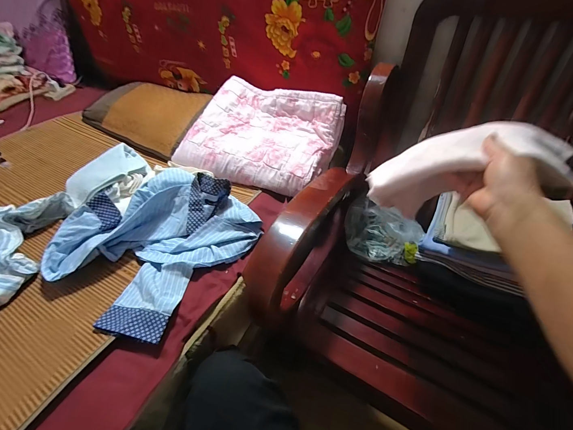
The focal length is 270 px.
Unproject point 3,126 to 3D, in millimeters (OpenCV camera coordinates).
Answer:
(-1203, -375, 1168)

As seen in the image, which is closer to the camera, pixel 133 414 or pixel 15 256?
pixel 133 414

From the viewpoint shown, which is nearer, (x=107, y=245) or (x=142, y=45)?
(x=107, y=245)

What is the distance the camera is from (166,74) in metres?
1.120

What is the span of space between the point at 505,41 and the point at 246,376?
88.2cm

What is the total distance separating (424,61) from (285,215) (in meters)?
0.583

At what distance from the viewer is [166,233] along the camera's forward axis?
2.086 ft

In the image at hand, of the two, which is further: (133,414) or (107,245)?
(107,245)

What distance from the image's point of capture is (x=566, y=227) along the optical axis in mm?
270

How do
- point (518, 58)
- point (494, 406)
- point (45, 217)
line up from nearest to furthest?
point (494, 406), point (518, 58), point (45, 217)

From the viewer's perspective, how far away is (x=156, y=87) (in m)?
1.125

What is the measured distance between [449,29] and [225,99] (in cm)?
63.6

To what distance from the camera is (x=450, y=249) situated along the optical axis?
642 mm

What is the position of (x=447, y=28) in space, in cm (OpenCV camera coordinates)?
(39.2, -45.5, 66.9)

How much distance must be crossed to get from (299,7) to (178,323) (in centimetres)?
81.8

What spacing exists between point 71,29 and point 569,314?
193.7cm

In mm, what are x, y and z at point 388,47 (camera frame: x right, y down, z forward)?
(290, -474, 778)

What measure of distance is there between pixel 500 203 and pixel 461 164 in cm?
7.8

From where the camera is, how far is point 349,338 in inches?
23.94

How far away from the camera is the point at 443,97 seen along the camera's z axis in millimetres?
730

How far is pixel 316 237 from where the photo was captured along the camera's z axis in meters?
0.798

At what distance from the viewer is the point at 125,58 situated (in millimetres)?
1154

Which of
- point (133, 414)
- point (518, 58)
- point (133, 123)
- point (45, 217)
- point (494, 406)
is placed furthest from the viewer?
point (133, 123)
